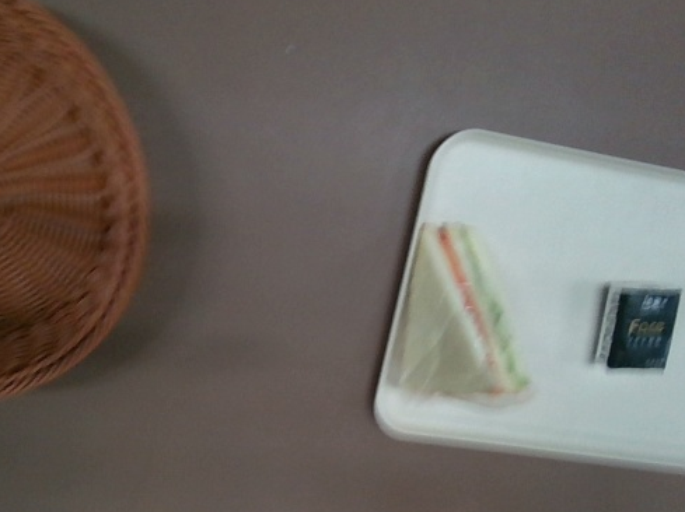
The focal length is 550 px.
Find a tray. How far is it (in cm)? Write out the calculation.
Pixel: (568, 202)
Opposite edges: (551, 456), (587, 152)
Size in the image = √((587 - 551)² + (456 - 152)²) = 306 px
Real size ≈ 27.4 cm
Distance from the camera = focal length × real size / size in the image = 550 × 27.4 / 306 = 49.2 cm
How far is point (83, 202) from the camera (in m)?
0.411
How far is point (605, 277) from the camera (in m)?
0.471
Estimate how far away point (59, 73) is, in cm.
37.5
